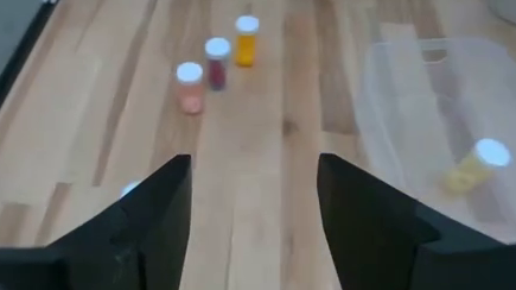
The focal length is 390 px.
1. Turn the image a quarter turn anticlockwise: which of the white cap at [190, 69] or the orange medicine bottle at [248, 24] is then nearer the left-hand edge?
The orange medicine bottle
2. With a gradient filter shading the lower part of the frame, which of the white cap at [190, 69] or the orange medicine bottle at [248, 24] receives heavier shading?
The white cap
